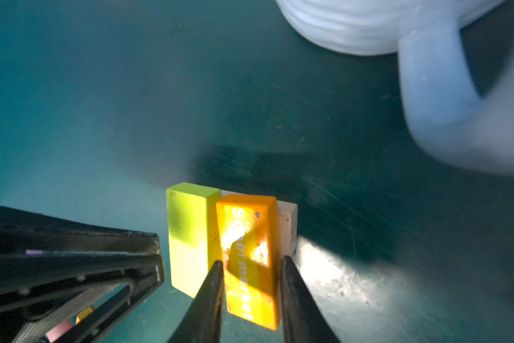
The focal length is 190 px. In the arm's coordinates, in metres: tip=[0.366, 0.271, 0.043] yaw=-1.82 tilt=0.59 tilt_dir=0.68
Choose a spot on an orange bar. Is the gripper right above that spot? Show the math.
Orange bar: at (248, 239)
Going straight down, the gripper lands at: (244, 269)
Gap right in the image: about 0.002 m
Gap up in the image: about 0.016 m
Image right, in the arm's axes = (cos(yaw), sin(yaw)) = (cos(-1.82), sin(-1.82)) = (-0.247, -0.969)
Image up, in the arm's axes = (-sin(yaw), cos(yaw)) = (0.969, -0.247)
Move = gap right * image right + gap up * image up = 0.002 * (-0.247, -0.969) + 0.016 * (0.969, -0.247) = (0.015, -0.006) m
Target = tip + move = (0.366, 0.271) + (0.015, -0.006) = (0.381, 0.265) m
Length of the move = sqrt(0.015^2 + (-0.006)^2) = 0.016 m
Lined up (within 0.02 m)? 0.016 < 0.02, so yes
